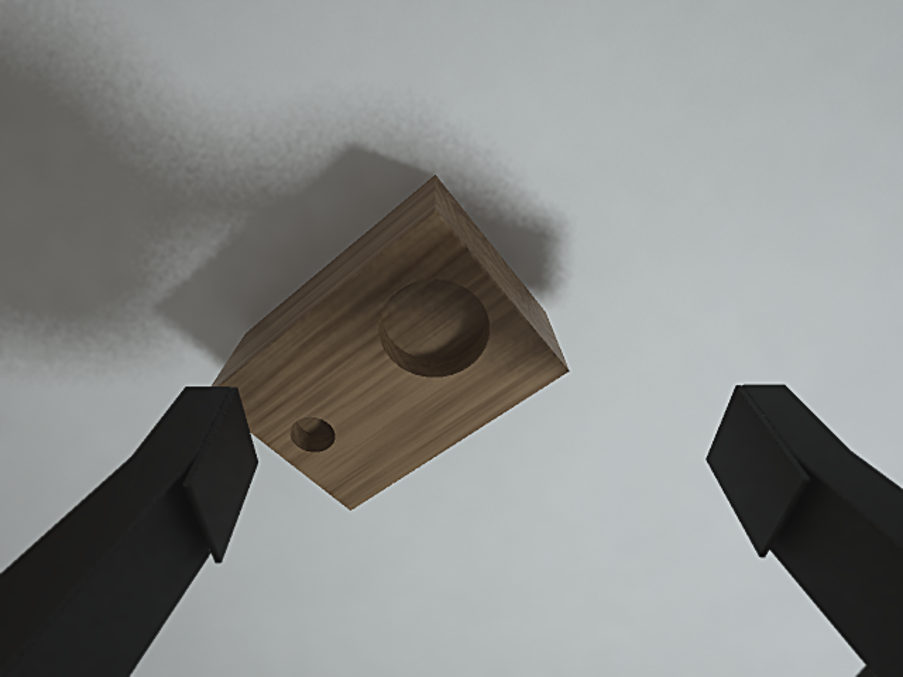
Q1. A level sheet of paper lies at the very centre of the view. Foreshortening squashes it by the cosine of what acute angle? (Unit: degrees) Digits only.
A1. 29

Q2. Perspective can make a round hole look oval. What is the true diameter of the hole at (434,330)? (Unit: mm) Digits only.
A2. 27

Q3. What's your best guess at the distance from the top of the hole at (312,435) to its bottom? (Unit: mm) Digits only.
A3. 7

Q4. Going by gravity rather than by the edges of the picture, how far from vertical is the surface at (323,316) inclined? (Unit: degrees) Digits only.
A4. 90

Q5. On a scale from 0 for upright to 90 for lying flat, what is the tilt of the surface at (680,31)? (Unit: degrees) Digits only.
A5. 90

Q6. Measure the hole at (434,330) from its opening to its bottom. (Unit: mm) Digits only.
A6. 9

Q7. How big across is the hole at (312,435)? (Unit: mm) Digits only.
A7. 12

